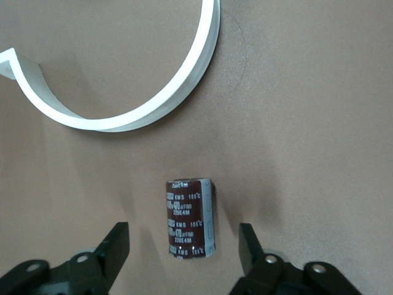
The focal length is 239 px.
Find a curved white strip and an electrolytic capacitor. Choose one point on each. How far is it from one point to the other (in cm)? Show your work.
Curved white strip: pixel (154, 104), depth ≈ 14.7 cm
Electrolytic capacitor: pixel (189, 216), depth ≈ 13.7 cm
Gap across the image ≈ 7.0 cm
Depth gap = 14.7 - 13.7 = 1.0 cm
Total distance = √(gap across the image² + depth gap²) = √(7.0² + 1.0²) = 7.1 cm
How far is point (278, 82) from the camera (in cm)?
15.7
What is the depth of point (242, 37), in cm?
16.2
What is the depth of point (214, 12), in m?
0.148
